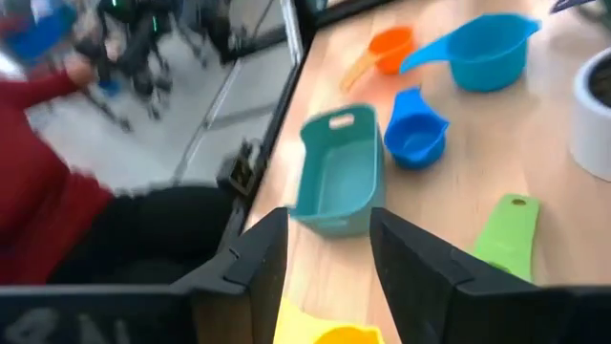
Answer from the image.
Q1. so is the green cup within 40 centimetres of the fingertips in a straight line or what?
1. Yes 2. No
A1. 1.

Q2. Given that the basket located at 340,172 won't move, must the green cup go left or right to reach it?
1. right 2. left
A2. 2.

Q3. Does the basket located at 340,172 need to move down or up in the image so that it reaches the green cup?
1. down 2. up
A3. 1.

Q4. In comparison to the basket located at 340,172, how is the green cup placed relative to the camera: farther or closer?
1. farther 2. closer
A4. 2.

